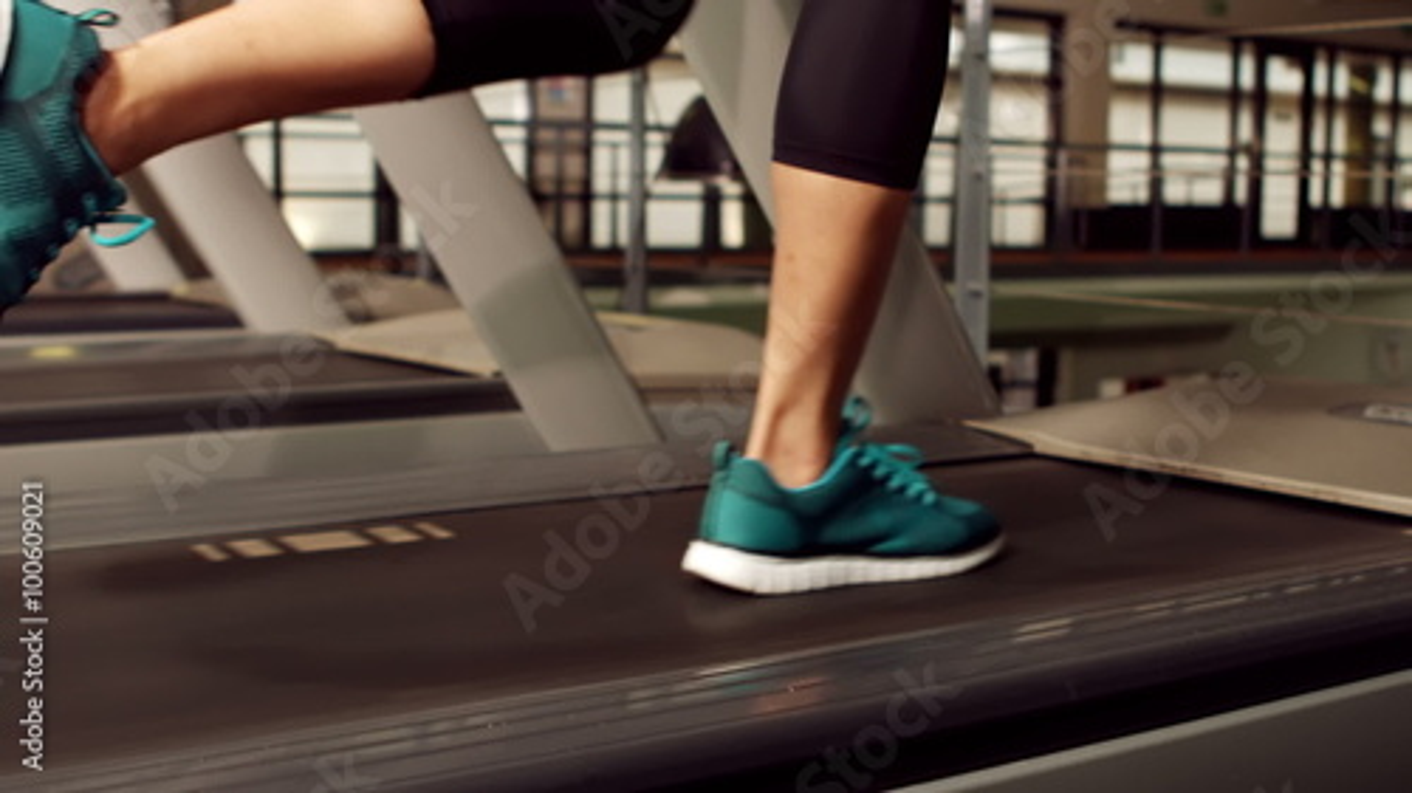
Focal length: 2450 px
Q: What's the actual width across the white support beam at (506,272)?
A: Looks like 14 centimeters.
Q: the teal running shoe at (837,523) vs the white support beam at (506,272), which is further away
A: The farther one is the white support beam.
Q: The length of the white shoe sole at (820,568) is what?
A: It's about 26 centimeters long.
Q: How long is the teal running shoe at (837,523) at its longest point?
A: Somewhere around 23 centimeters.
